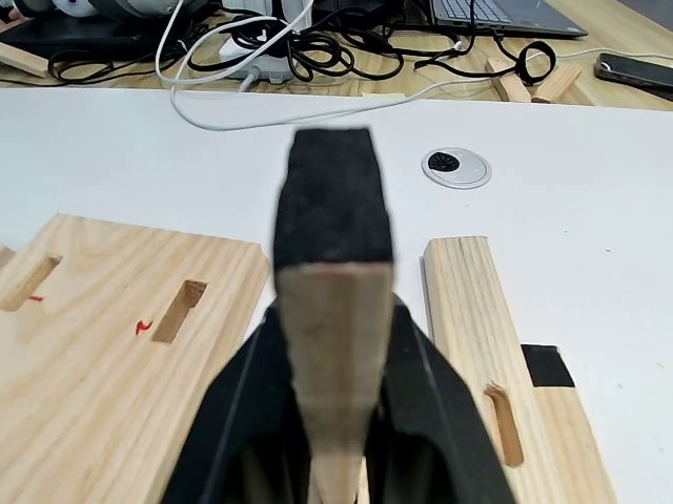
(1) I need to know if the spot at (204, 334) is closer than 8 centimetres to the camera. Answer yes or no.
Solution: no
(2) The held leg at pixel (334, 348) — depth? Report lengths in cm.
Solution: 5 centimetres
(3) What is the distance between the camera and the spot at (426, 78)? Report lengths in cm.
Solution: 40 centimetres
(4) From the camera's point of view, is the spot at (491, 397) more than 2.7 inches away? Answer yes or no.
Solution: yes
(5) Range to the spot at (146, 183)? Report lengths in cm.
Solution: 26 centimetres
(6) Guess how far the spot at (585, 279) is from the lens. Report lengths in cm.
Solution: 20 centimetres
